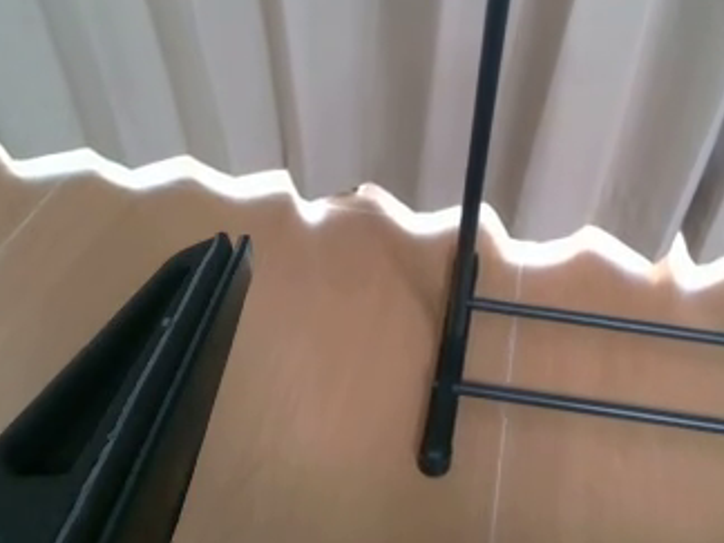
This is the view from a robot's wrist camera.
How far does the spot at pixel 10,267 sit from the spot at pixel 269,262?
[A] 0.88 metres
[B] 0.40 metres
[B] 0.40 metres
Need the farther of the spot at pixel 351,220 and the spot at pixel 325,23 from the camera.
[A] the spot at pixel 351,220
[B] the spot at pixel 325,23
[A] the spot at pixel 351,220
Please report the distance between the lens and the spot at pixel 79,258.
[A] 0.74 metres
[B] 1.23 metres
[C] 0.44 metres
[B] 1.23 metres
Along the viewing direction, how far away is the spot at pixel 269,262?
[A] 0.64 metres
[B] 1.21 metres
[B] 1.21 metres
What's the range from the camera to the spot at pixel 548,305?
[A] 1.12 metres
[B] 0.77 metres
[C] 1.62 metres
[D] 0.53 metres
[A] 1.12 metres
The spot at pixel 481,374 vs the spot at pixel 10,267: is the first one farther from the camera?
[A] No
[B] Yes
[A] No
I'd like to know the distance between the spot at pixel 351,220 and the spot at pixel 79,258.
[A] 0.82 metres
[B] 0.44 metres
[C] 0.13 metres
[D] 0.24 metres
[B] 0.44 metres
